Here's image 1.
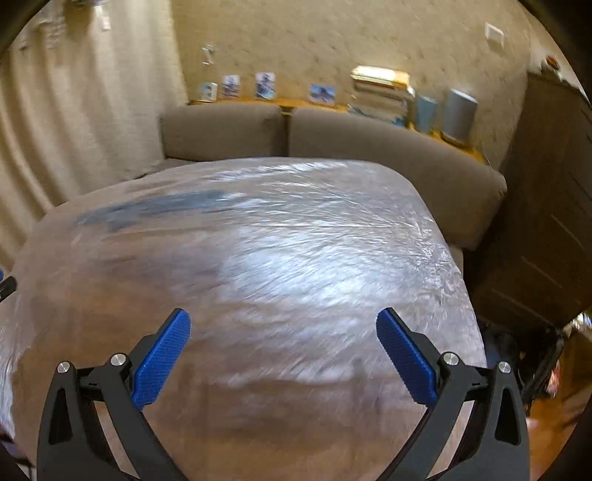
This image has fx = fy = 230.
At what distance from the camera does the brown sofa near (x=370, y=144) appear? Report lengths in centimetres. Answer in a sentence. The distance from the camera to the brown sofa near (x=370, y=144) comes out to 72.3 centimeters.
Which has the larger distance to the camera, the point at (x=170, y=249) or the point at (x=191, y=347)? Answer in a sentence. Looking at the point at (x=170, y=249) and the point at (x=191, y=347), the one further back is the point at (x=170, y=249).
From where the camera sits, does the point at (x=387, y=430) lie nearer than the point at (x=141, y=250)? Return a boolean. True
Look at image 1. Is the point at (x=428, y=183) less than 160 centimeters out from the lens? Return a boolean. True
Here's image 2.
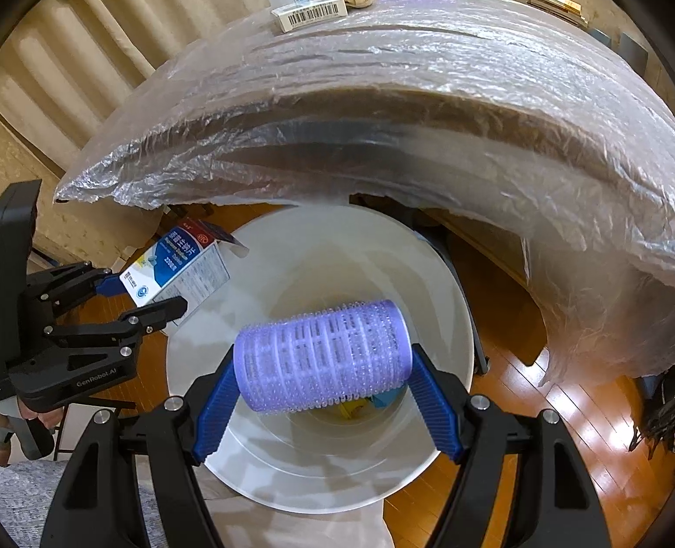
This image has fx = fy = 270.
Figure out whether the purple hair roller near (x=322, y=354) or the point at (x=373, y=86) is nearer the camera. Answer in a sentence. Comparing the point at (x=373, y=86) and the purple hair roller near (x=322, y=354), the smaller distance from the camera belongs to the point at (x=373, y=86).
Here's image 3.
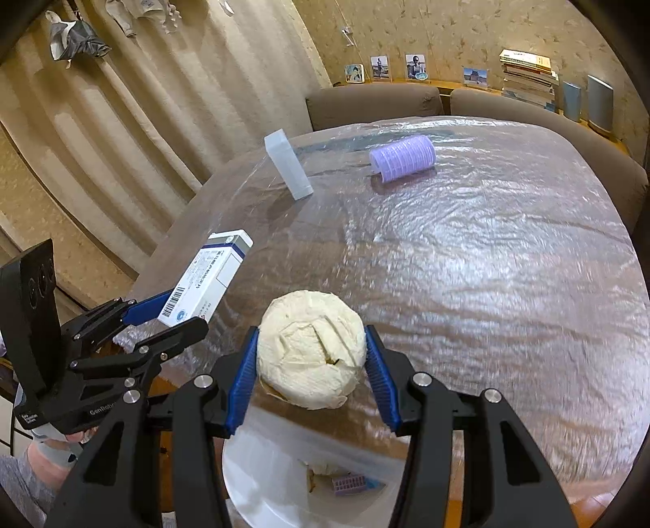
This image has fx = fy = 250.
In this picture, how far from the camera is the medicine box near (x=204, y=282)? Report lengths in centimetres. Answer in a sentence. The camera depth at the medicine box near (x=204, y=282) is 15.3 centimeters.
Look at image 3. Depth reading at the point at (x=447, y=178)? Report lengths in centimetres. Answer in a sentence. Relative to the camera, the point at (x=447, y=178) sits at a depth of 22.6 centimeters.
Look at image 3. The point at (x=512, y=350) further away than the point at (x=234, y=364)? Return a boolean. True
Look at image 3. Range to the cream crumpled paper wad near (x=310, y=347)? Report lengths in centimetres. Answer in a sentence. The camera depth at the cream crumpled paper wad near (x=310, y=347) is 10.5 centimeters.
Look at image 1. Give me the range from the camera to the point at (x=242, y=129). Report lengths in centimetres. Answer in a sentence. The camera sees the point at (x=242, y=129) at a depth of 93.8 centimeters.
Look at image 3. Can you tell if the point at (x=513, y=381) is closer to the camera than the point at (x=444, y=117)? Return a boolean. True
